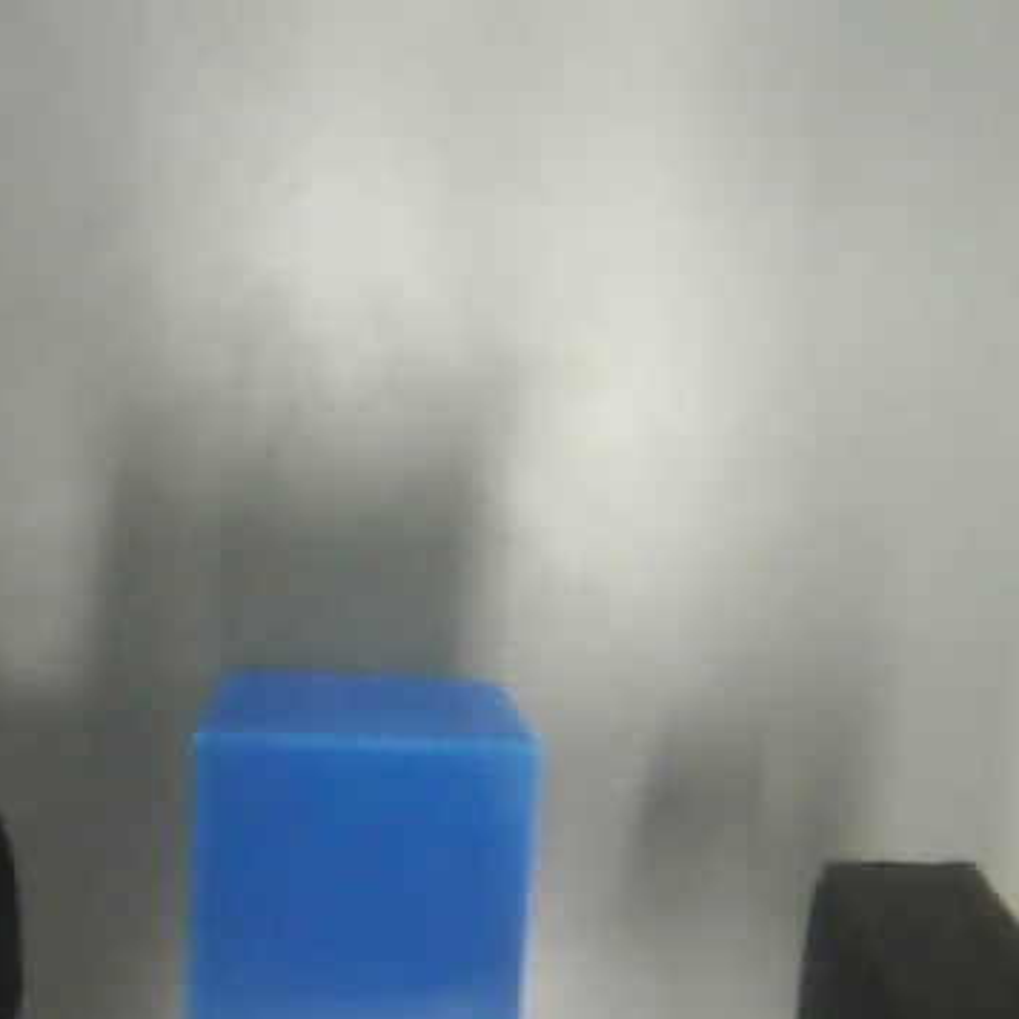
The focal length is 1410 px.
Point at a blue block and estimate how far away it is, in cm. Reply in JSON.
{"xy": [364, 874], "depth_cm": 13.6}
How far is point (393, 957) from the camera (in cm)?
13.7
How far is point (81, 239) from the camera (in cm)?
16.0
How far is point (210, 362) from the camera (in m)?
0.163
